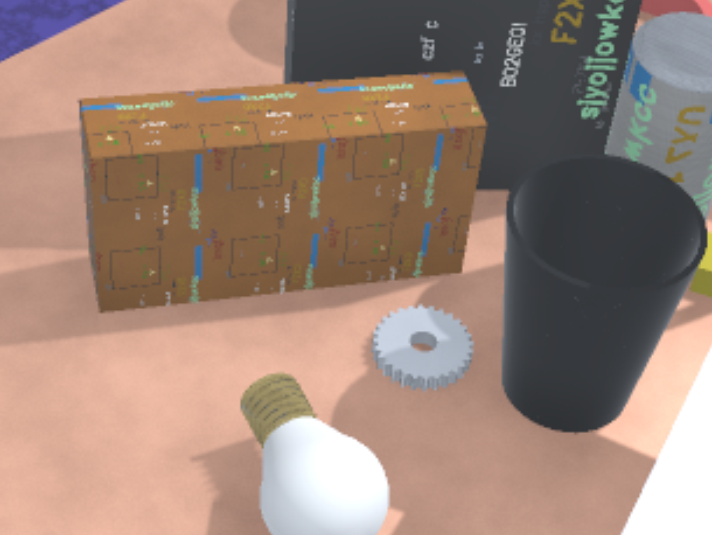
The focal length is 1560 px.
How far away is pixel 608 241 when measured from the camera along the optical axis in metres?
0.67

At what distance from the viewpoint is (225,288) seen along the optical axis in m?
0.70

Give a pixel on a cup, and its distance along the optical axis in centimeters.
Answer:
(580, 325), 61.0 centimeters

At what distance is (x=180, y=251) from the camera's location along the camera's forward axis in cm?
68.2

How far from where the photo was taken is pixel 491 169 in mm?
766

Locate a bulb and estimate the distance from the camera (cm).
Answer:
(311, 475), 58.3 cm

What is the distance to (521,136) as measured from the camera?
2.469 feet

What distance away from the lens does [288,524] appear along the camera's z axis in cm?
58.5

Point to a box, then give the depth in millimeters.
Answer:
(278, 188), 669 millimeters

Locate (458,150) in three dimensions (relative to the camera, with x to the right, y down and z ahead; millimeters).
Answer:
(45, -51, 677)

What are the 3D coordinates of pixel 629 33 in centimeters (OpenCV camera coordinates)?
(12.5, -10.7, 71.2)

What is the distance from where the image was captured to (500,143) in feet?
2.48

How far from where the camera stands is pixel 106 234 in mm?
666
